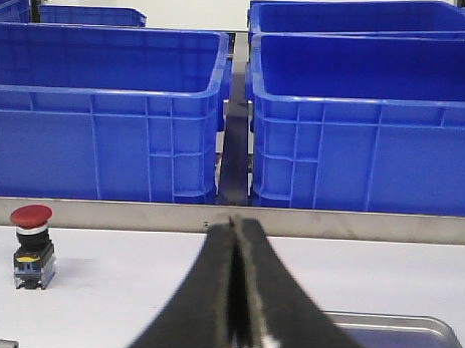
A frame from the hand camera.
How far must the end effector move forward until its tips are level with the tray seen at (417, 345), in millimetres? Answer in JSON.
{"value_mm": 229}
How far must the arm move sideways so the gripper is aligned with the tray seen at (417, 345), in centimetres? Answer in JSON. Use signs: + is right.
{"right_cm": 15.5}
